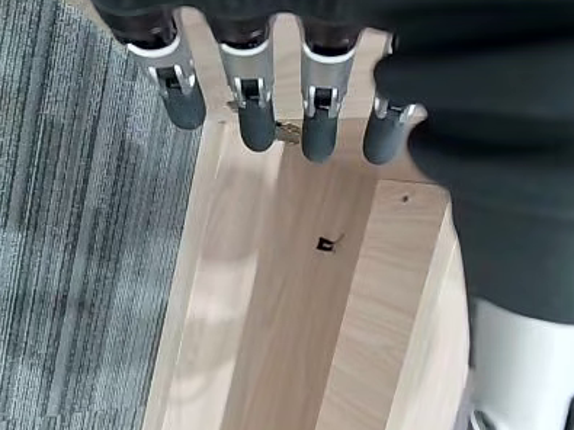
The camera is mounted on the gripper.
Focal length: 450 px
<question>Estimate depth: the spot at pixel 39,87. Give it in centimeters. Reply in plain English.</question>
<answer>The camera depth at the spot at pixel 39,87 is 56.0 centimetres.</answer>
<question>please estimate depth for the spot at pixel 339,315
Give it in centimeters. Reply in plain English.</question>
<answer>In this image, the depth of the spot at pixel 339,315 is roughly 85.5 centimetres.</answer>
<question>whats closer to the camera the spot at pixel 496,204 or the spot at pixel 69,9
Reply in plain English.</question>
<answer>Of the spot at pixel 69,9 and the spot at pixel 496,204, the one nearer the lens is the spot at pixel 496,204.</answer>
